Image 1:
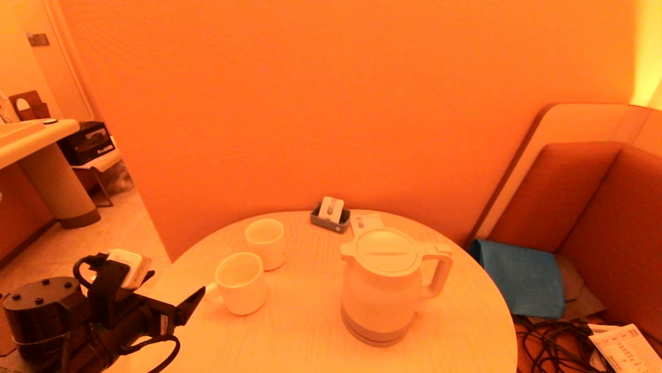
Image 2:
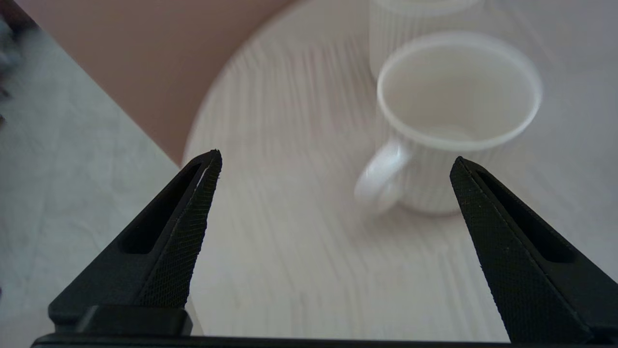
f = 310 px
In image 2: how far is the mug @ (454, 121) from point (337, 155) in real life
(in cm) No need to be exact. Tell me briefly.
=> Estimated: 10 cm.
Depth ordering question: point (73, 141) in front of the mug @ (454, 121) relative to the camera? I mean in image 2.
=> No
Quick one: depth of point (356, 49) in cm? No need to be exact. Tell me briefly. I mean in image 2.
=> Around 36 cm.
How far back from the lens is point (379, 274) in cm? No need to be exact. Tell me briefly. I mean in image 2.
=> Maybe 23 cm.
